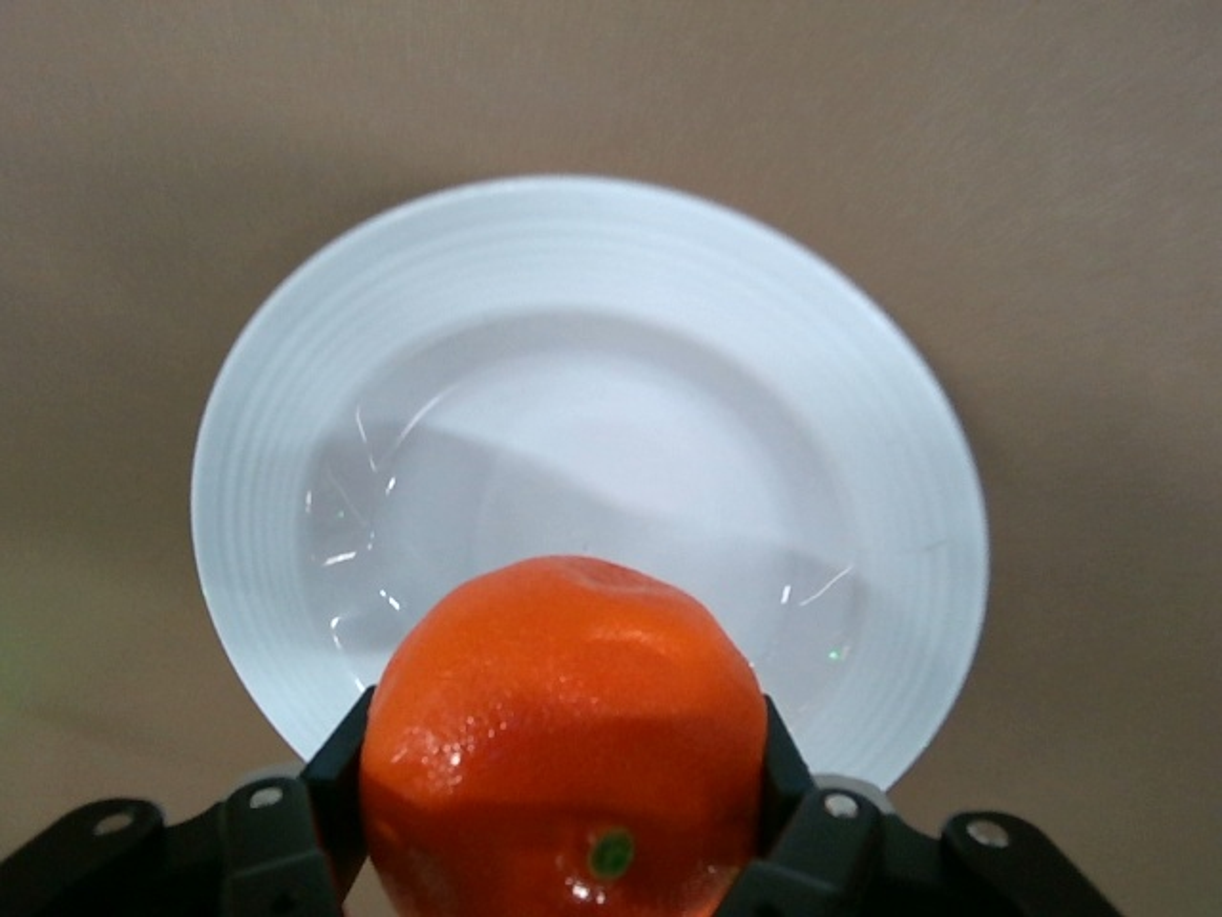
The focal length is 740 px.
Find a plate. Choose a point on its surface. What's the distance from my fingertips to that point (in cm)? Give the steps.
Where the fingertips would meet: pixel (570, 746), depth ≈ 16.4 cm
Plate: pixel (548, 363), depth ≈ 20.0 cm
Ahead = object depth - fingertip depth = 20.0 - 16.4 = 3.6 cm
Right of the fingertips ≈ -0.8 cm
Down from the fingertips ≈ -9.0 cm
Distance = √(ahead² + right² + down²) = √(3.6² + (-0.8)² + (-9.0)²) = 9.7 cm
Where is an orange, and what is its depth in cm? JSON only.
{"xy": [562, 759], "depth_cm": 10.8}
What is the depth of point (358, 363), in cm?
19.3
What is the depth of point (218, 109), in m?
0.198
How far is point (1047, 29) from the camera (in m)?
0.168
